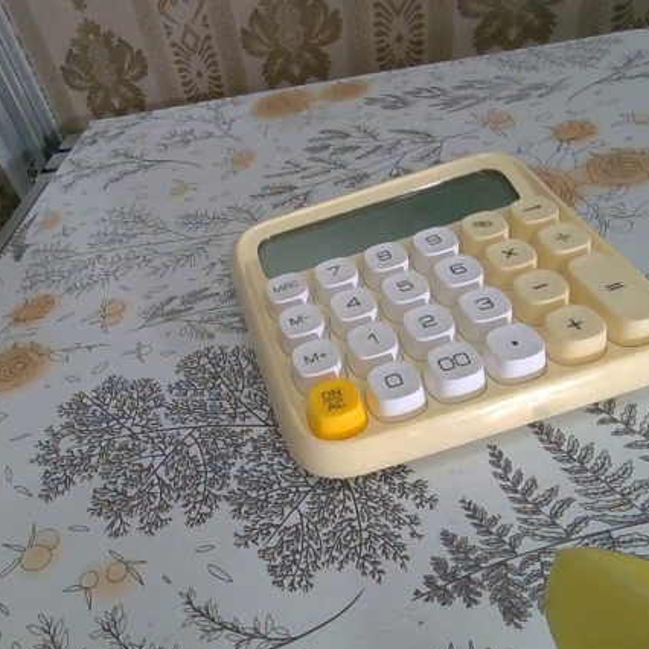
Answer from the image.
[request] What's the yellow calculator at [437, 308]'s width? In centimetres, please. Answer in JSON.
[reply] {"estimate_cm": 12.4}
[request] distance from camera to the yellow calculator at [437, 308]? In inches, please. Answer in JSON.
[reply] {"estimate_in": 7.5}
